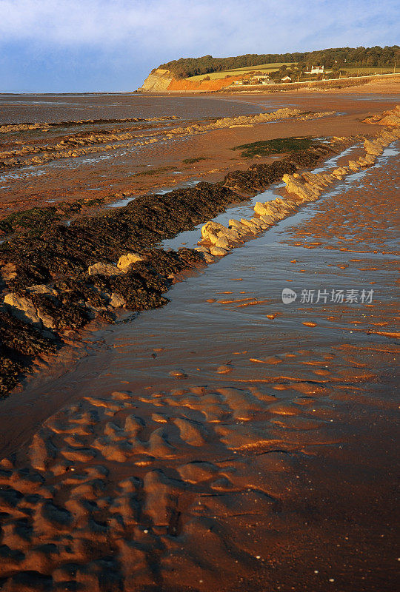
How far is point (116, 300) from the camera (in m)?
6.21
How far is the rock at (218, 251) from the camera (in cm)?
818.0
